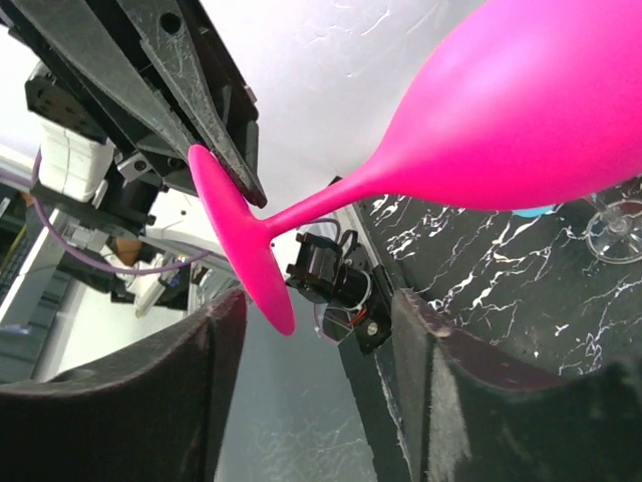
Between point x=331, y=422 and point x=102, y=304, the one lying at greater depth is point x=102, y=304.
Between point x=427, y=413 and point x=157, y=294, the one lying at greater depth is point x=157, y=294.
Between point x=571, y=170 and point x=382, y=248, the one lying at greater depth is point x=382, y=248.
